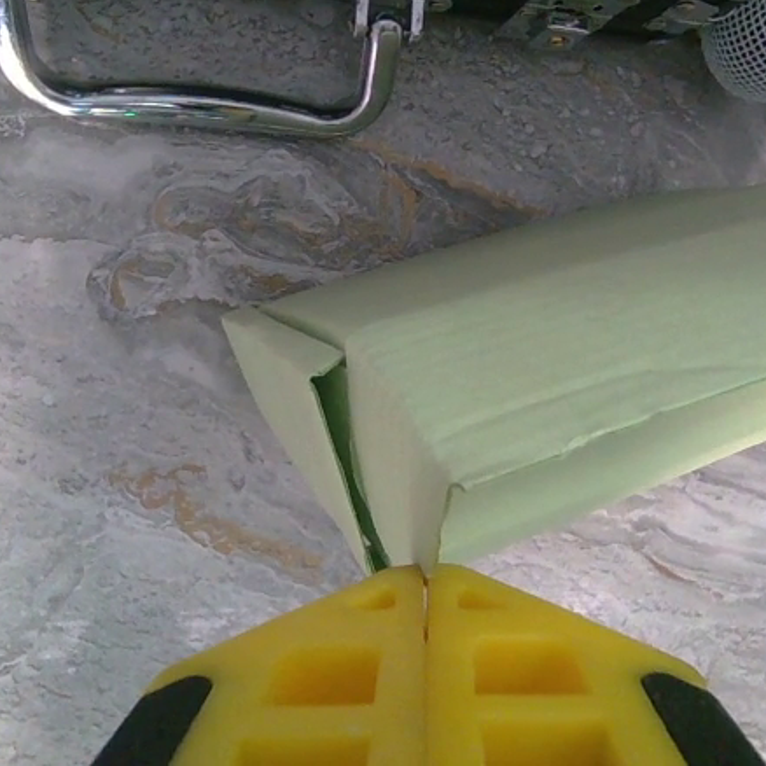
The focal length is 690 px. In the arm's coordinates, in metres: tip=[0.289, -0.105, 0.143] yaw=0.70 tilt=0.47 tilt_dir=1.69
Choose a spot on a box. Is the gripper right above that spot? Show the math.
Box: at (616, 366)
Spot straight below the gripper: (312, 434)
Gap right in the picture ≈ 0.026 m
Gap up in the picture ≈ 0.033 m
Picture right, in the arm's axes = (cos(yaw), sin(yaw)) = (cos(0.70), sin(0.70)) = (0.765, 0.644)
Picture up, in the arm's axes = (-sin(yaw), cos(yaw)) = (-0.644, 0.765)
Move = gap right × picture right + gap up × picture up = 0.026 × (0.765, 0.644) + 0.033 × (-0.644, 0.765) = (-0.001, 0.042) m
Goal = tip + move = (0.289, -0.105) + (-0.001, 0.042) = (0.288, -0.063) m
Distance to move = √((-0.001)² + 0.042²) = 0.042 m
Lined up (within 0.02 m)? 0.042 ≥ 0.02, so no
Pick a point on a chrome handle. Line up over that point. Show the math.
Chrome handle: at (179, 93)
Spot straight below the gripper: (312, 434)
Gap right in the picture ≈ -0.037 m
Gap up in the picture ≈ 0.100 m
Picture right, in the arm's axes = (cos(yaw), sin(yaw)) = (cos(0.70), sin(0.70)) = (0.765, 0.644)
Picture up, in the arm's axes = (-sin(yaw), cos(yaw)) = (-0.644, 0.765)
Move = gap right × picture right + gap up × picture up = -0.037 × (0.765, 0.644) + 0.100 × (-0.644, 0.765) = (-0.093, 0.053) m
Goal = tip + move = (0.289, -0.105) + (-0.093, 0.053) = (0.196, -0.052) m
Distance to move = √((-0.093)² + 0.053²) = 0.107 m
Lined up to begin with (within 0.02 m)? 0.107 ≥ 0.02, so no
